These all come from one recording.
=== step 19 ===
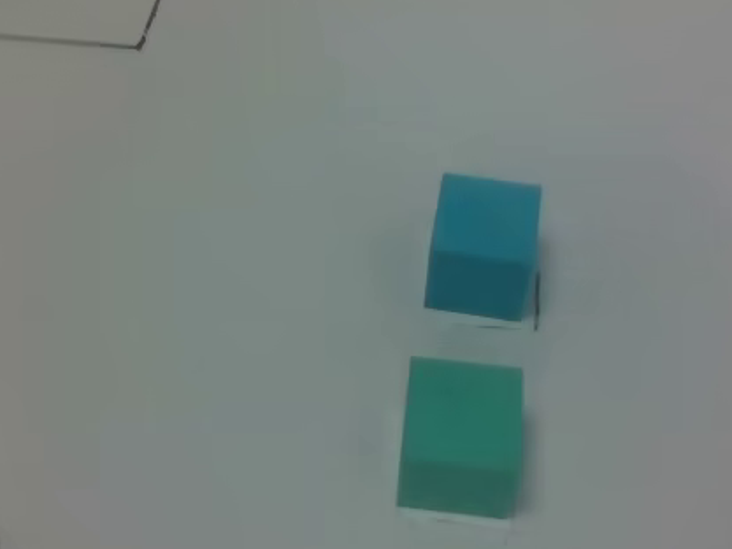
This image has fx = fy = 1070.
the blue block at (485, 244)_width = 40 mm
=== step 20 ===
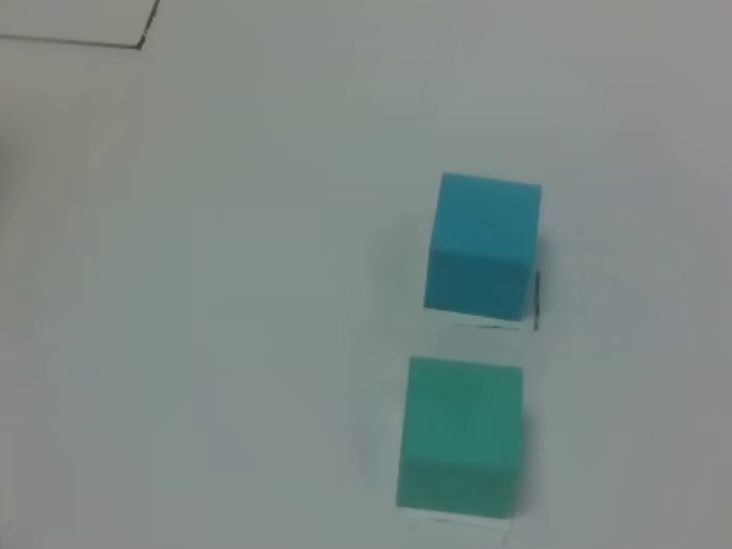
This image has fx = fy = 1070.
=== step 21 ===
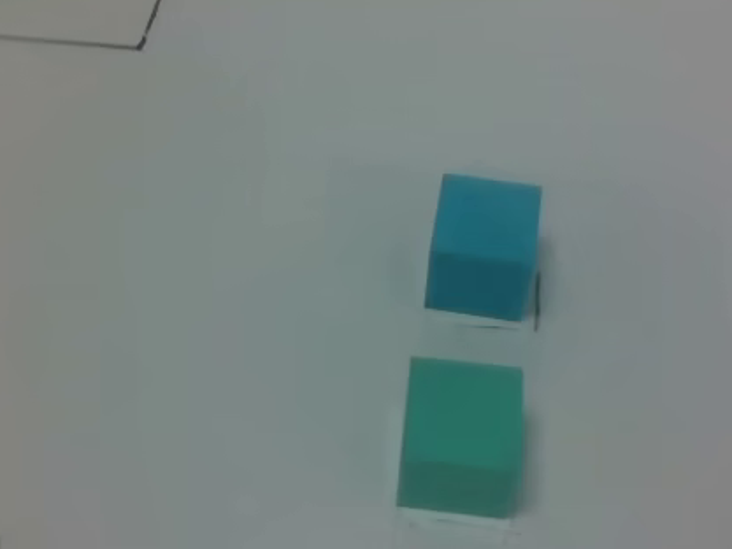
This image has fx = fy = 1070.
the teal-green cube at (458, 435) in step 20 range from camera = 360 mm
